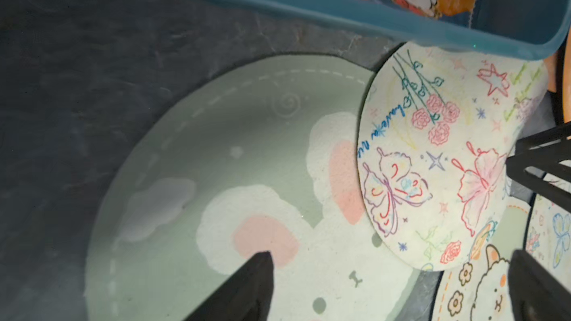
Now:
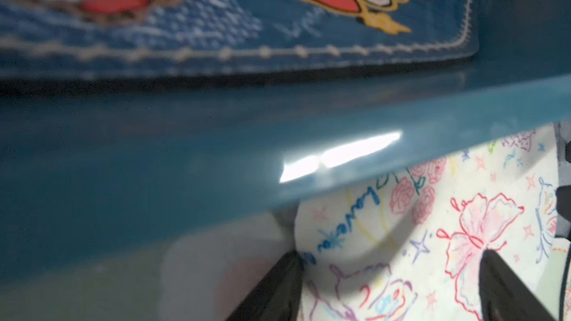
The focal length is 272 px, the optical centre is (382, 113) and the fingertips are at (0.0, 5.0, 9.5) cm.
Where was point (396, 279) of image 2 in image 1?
[415, 171]
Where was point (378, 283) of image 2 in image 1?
[403, 166]
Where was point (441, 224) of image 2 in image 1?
[457, 156]
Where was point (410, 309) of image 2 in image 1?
[426, 202]
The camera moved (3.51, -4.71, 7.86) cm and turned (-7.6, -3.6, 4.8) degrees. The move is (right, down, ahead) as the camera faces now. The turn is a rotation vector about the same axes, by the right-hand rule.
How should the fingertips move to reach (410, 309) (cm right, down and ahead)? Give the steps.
Match in image 1: (426, 202)
Lens distortion: small
Without the rotation = (426, 202) rotated by (7.6, 3.6, -4.8) degrees = (448, 160)
Shift in y = 160 − 309 = -149 px
Pixels from centre = 160 − 113 = 47 px
Depth = (focal length × move down − pixels from centre × move ahead) / shift = (272 × (-4.71) − 47 × 7.86) / (-149) = (-1281.12 − 369.42) / (-149) = -1650.54 / (-149) = 11.1 cm
Right of the camera ≈ 1.1 cm
Down from the camera ≈ 7.5 cm
From the fingertips = (right, down, depth) − fingertips = (1.1, 7.5, 11.1) − (0.0, 5.0, 9.5) = (1.1, 2.5, 1.6) cm
Between the fingers? no
